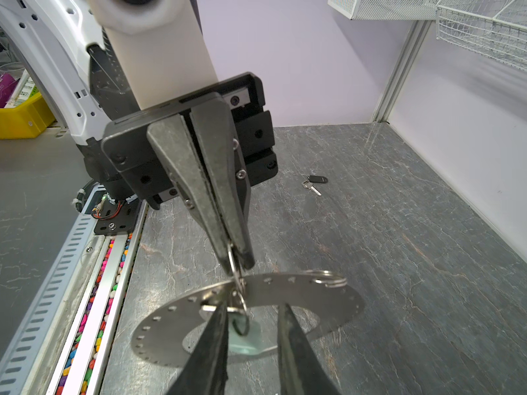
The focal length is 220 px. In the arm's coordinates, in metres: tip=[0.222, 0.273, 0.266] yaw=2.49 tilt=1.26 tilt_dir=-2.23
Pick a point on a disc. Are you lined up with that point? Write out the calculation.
Disc: pixel (167, 332)
Going straight down, the gripper lands at: (244, 390)
Gap right in the image: about -0.043 m
Gap up in the image: about 0.004 m
Image right, in the arm's axes = (cos(yaw), sin(yaw)) = (cos(2.49), sin(2.49)) = (-0.795, 0.606)
Image up, in the arm's axes = (-sin(yaw), cos(yaw)) = (-0.606, -0.795)
Move = gap right * image right + gap up * image up = -0.043 * (-0.795, 0.606) + 0.004 * (-0.606, -0.795) = (0.032, -0.029) m
Goal = tip + move = (0.222, 0.273) + (0.032, -0.029) = (0.254, 0.244) m
Length of the move = sqrt(0.032^2 + (-0.029)^2) = 0.043 m
Lined up (within 0.02 m)? 0.043 >= 0.02, so no
